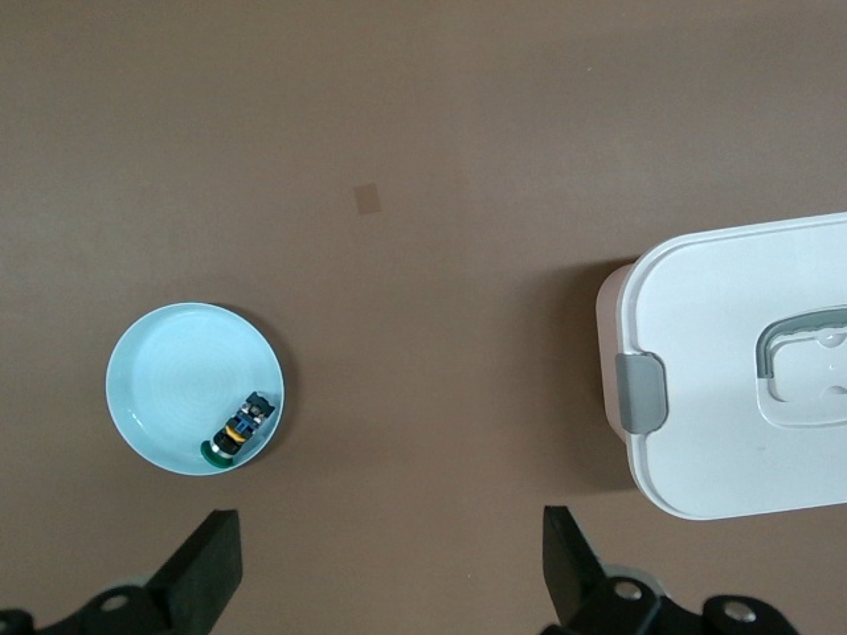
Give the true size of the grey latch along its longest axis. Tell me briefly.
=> It's 62 millimeters long.
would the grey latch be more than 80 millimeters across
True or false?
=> False
